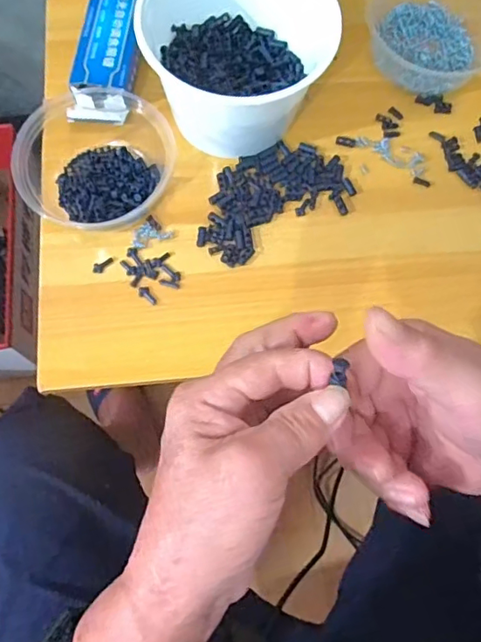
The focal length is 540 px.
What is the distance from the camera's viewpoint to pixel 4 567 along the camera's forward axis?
0.42 meters

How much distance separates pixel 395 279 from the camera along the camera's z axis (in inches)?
19.31

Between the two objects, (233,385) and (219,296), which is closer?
(233,385)

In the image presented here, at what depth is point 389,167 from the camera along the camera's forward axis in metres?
0.52

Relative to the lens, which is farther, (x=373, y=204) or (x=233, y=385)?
(x=373, y=204)

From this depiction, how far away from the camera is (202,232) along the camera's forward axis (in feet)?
1.62

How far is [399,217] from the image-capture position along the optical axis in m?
0.51

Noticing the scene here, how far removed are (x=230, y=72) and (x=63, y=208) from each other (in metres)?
0.20

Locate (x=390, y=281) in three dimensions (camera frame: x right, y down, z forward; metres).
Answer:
(0.135, -0.036, 0.489)

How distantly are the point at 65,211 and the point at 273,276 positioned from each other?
201 millimetres

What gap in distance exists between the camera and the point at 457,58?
0.55m

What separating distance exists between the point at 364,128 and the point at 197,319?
0.25 metres

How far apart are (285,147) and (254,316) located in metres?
0.17

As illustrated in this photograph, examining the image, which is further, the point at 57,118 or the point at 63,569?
the point at 57,118

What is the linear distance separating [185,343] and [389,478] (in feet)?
0.82

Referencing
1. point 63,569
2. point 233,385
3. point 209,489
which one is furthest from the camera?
point 63,569

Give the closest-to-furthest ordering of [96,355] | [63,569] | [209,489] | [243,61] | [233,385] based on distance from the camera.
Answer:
[209,489], [233,385], [63,569], [96,355], [243,61]

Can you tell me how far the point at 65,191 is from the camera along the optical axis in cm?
48.5

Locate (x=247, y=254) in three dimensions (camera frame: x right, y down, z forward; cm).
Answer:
(0.6, -6.1, 49.1)

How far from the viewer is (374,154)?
52.5cm

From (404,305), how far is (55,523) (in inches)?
13.39

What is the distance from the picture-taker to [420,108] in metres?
0.54

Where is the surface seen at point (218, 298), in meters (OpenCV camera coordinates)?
(-0.020, -0.021, 0.484)
